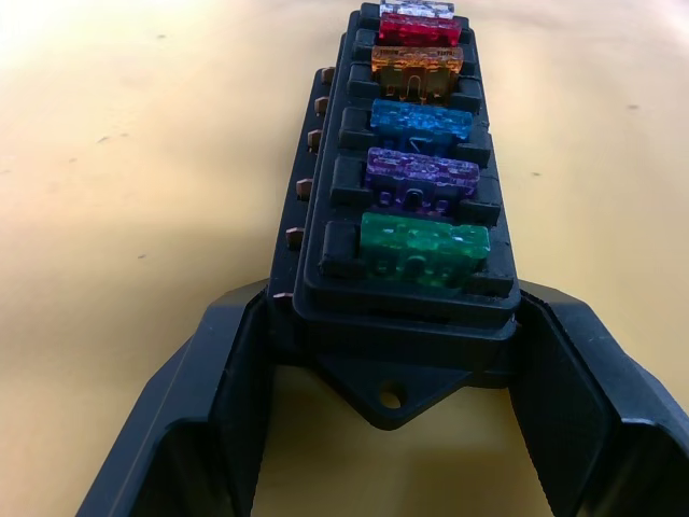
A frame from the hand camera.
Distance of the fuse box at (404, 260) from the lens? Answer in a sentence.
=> As far as I can tell, the fuse box at (404, 260) is 7.2 cm from the camera.
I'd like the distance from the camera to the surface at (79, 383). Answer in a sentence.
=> The surface at (79, 383) is at a depth of 8.7 cm.
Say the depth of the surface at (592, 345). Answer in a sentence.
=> The distance between the lens and the surface at (592, 345) is 6.5 cm.
